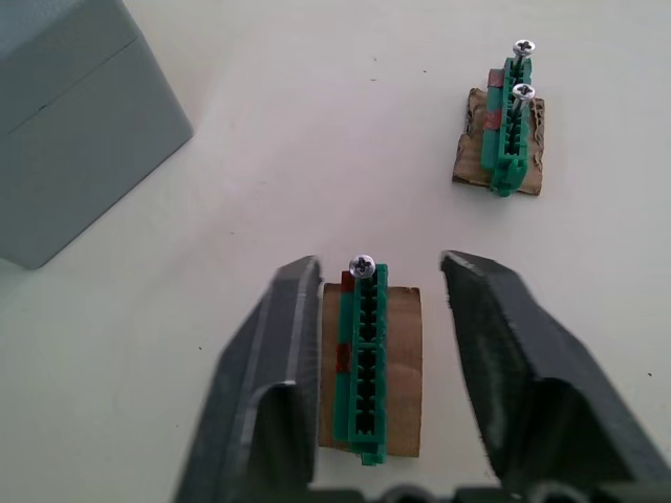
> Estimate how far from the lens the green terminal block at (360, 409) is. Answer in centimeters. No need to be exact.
The z-distance from the camera to the green terminal block at (360, 409) is 10 centimeters.
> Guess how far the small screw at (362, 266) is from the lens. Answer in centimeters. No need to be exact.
The small screw at (362, 266) appears at a camera distance of 11 centimeters.
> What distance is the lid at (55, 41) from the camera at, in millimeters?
From the viewpoint of this photo, the lid at (55, 41) is 97 millimeters away.
